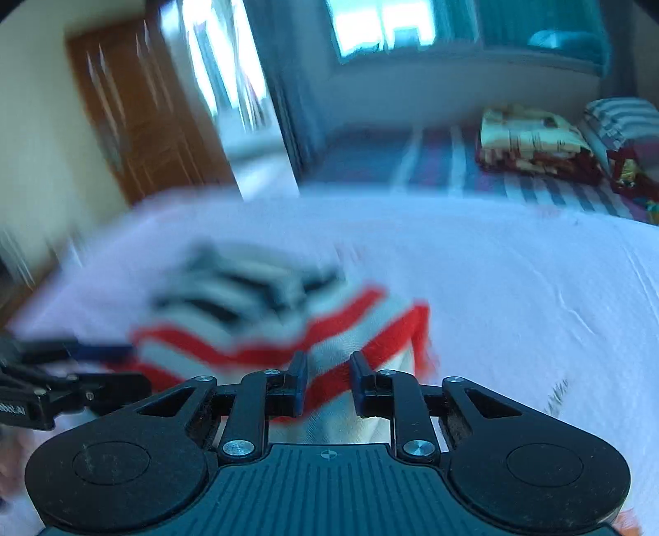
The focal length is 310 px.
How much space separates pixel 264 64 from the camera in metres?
1.326

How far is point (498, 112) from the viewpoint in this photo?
3.550ft

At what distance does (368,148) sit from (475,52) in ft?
2.651

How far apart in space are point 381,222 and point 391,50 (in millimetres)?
1510

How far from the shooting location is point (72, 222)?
1304 millimetres

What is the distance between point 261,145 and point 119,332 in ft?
11.093

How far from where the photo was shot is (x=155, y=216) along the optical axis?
17.27 inches

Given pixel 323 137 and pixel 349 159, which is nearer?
pixel 349 159

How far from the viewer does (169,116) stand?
64.72 inches

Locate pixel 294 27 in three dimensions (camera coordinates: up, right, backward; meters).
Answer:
(1.370, -0.189, -1.188)

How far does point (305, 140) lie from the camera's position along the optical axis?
1.559 m

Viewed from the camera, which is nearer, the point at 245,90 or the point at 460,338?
the point at 460,338

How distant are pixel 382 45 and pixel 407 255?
162.4 cm

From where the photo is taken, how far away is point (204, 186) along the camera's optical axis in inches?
79.45

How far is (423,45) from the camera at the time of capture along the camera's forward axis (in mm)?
1155

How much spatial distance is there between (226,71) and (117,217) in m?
2.479

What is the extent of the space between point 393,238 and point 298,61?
1.578m

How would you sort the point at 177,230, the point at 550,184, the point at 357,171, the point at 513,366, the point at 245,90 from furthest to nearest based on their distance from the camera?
the point at 245,90 > the point at 357,171 > the point at 550,184 > the point at 177,230 > the point at 513,366

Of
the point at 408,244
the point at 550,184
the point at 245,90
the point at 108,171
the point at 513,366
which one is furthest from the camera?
the point at 245,90

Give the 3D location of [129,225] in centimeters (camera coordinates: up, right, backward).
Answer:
(10.5, -35.1, -44.4)

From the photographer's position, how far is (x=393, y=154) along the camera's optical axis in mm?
1182

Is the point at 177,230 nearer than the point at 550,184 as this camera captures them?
Yes

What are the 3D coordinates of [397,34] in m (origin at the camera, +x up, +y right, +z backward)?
(1.352, 0.361, -1.204)
